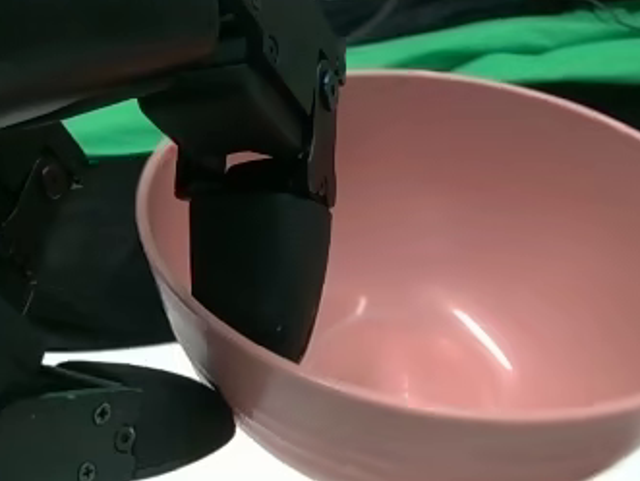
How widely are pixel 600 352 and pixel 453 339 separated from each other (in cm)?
4.0

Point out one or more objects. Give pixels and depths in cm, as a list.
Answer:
- held bowl (474, 310): 22.4 cm

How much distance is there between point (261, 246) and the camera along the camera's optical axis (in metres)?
0.145

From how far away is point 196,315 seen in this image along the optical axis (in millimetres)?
140

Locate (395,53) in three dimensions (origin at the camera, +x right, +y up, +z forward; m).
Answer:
(0.083, 0.211, 0.879)

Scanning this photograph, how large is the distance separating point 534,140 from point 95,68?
162 millimetres

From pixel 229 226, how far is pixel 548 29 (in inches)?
34.31

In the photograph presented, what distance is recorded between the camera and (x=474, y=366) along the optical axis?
216 mm

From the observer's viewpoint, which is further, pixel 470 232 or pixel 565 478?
pixel 470 232

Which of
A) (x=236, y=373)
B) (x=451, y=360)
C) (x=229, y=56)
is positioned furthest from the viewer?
(x=451, y=360)

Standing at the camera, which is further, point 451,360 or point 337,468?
point 451,360

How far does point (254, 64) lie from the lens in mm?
123

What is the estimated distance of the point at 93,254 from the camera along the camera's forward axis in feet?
2.327

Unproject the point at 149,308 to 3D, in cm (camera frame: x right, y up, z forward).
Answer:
(-16.4, -6.5, 72.2)

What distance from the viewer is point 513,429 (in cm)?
13.0

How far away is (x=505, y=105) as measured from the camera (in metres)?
0.223

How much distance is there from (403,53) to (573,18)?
0.260 metres

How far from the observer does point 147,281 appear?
0.723 metres
